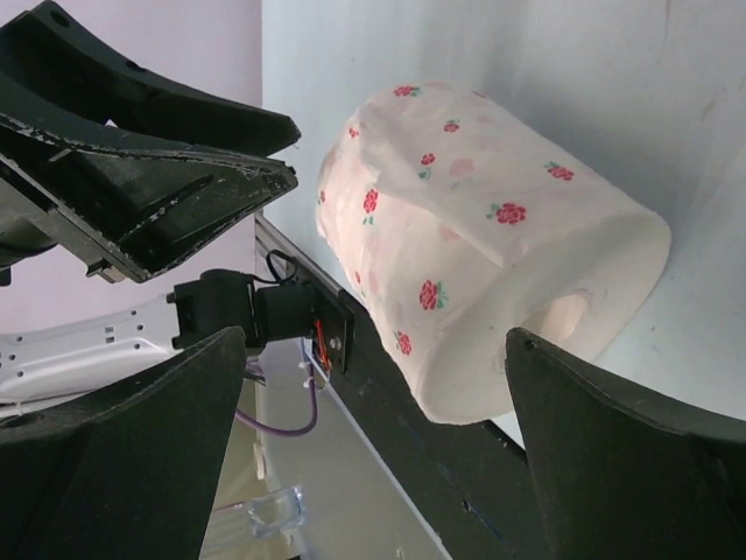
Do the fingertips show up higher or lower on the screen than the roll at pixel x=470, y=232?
lower
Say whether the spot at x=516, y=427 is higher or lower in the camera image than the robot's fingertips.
lower
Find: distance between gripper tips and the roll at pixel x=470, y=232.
0.045m
